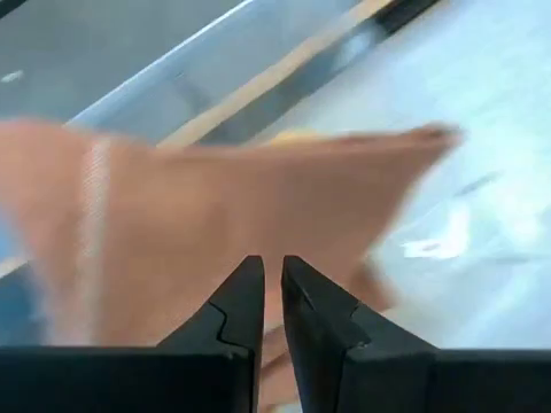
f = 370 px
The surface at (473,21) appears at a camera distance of 34.0 cm.
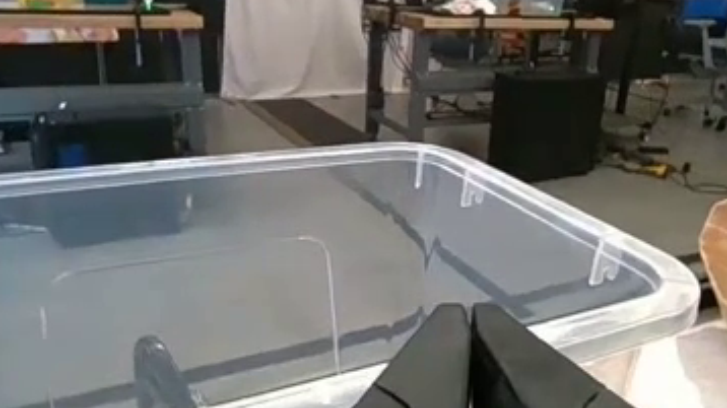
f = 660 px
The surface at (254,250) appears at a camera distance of 30.7 cm.
